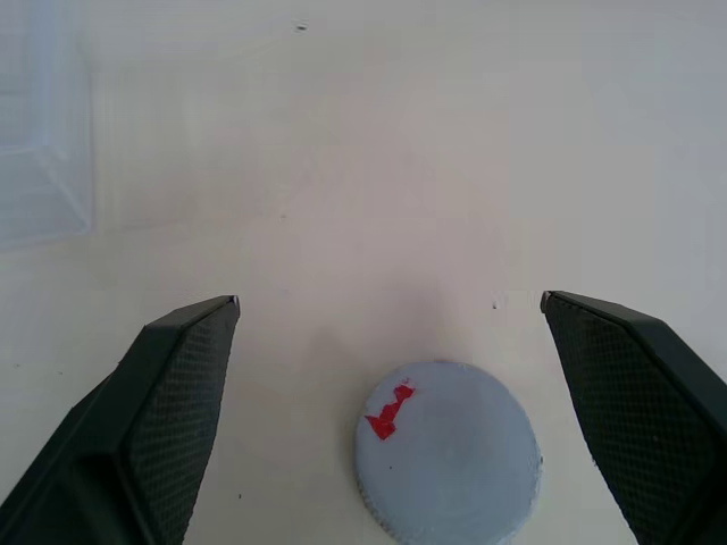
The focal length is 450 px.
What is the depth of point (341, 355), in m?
0.131
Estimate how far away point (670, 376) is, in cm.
6.3
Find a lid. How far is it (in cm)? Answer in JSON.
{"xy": [448, 463], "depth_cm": 10.9}
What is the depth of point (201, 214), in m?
0.165
